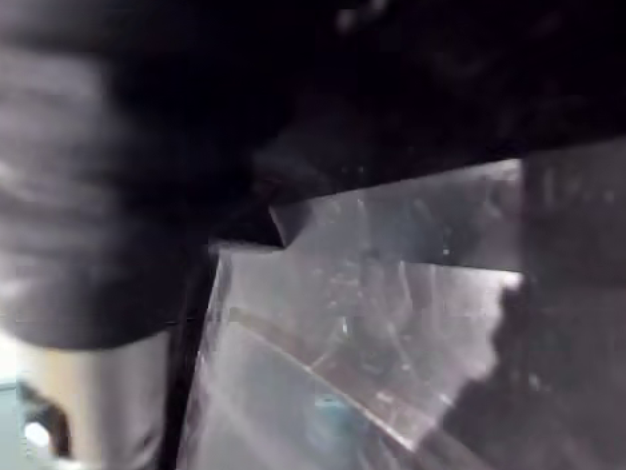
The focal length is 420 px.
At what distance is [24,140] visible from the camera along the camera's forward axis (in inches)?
2.12

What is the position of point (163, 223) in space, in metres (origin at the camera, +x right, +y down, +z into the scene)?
(-0.023, -0.002, 0.068)

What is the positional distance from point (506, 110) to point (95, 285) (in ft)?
0.266

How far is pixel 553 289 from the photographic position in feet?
0.259

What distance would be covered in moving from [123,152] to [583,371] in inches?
3.31

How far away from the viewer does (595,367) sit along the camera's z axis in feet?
0.234

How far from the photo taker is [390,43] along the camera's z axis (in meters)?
0.072

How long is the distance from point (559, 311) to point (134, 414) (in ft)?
0.299

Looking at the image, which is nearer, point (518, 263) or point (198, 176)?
point (198, 176)

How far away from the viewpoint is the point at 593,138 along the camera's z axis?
7.5cm

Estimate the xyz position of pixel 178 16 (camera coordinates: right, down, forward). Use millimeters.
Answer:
(-15, -24, 49)

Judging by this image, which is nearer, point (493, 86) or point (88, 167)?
point (88, 167)

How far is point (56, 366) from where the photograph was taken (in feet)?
0.263

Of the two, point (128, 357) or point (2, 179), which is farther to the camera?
point (128, 357)

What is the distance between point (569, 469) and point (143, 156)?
0.129 meters

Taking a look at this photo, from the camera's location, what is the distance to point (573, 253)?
76 mm

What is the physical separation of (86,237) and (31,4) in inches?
1.24

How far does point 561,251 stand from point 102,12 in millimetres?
80

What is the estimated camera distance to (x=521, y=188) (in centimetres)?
8.6

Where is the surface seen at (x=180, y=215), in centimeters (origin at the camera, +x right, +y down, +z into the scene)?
(-2.1, -0.3, 6.8)

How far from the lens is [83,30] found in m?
0.047
